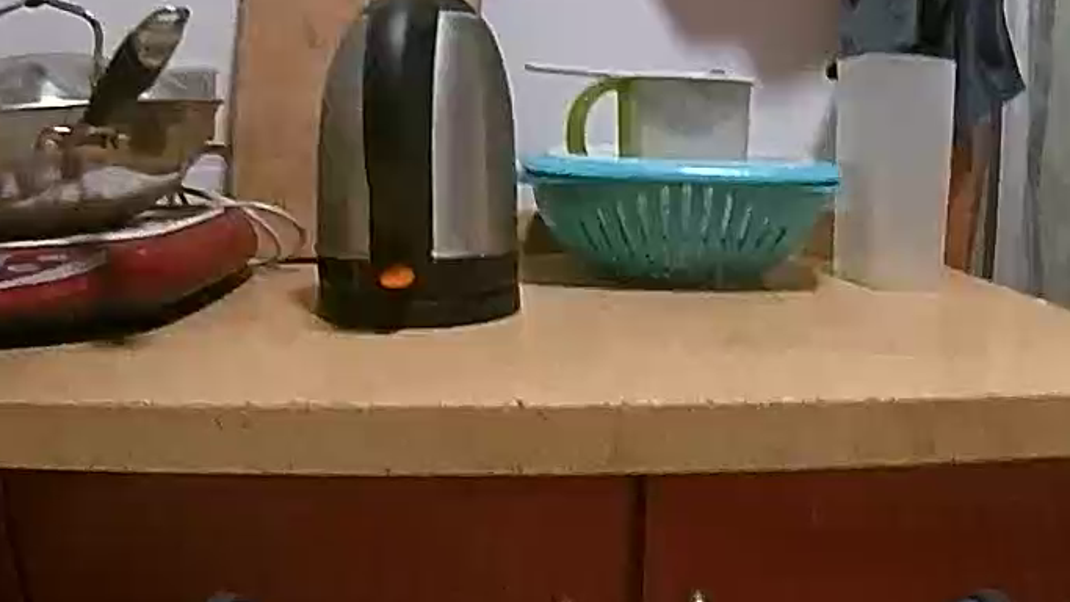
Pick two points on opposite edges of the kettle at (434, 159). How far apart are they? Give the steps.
Actual size ≈ 14.1 cm
Edge pixels: (315, 159), (516, 159)
Size in pixels = 516 - 315 = 201 px
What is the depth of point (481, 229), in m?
0.659
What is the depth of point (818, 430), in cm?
50.1
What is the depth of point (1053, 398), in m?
0.514
